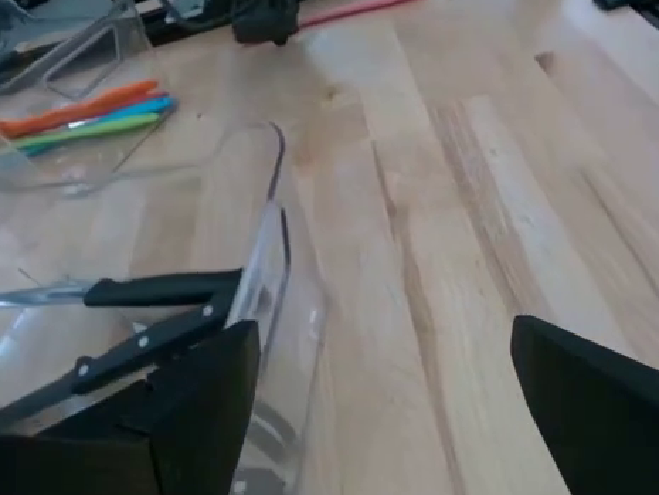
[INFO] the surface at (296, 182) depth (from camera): 34 cm.
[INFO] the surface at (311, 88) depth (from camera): 41 cm.
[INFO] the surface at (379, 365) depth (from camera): 23 cm.
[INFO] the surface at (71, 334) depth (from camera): 30 cm.
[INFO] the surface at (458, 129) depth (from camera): 33 cm.
